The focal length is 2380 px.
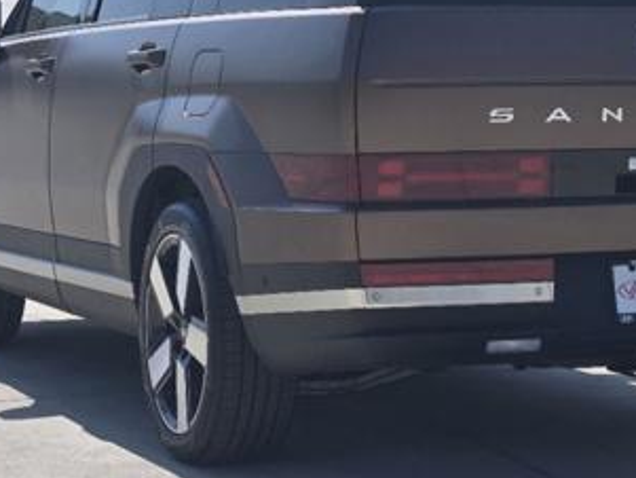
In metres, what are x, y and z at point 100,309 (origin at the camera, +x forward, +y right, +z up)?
(8.63, -0.78, -0.25)

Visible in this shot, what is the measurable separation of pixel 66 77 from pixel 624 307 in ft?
8.79

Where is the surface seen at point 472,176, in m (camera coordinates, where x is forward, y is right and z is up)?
(6.87, 0.45, 0.18)

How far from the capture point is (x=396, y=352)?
22.8 ft

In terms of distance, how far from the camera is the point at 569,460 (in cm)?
786

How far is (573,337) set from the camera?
23.0 ft

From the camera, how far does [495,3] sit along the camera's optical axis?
22.9ft

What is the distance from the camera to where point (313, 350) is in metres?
6.98

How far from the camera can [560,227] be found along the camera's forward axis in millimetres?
6914

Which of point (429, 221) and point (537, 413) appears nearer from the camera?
point (429, 221)

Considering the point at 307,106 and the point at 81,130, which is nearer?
the point at 307,106

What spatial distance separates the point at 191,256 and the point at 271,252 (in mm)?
554

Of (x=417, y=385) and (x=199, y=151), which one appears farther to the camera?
(x=417, y=385)

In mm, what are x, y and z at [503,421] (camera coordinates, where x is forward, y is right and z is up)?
(8550, 668, -657)

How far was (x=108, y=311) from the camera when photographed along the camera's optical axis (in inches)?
336

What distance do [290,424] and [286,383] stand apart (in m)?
0.25

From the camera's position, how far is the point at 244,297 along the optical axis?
23.5ft

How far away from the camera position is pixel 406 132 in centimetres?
680

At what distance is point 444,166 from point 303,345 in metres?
0.68

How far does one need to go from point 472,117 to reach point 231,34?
3.32 feet

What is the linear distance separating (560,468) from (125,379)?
243cm
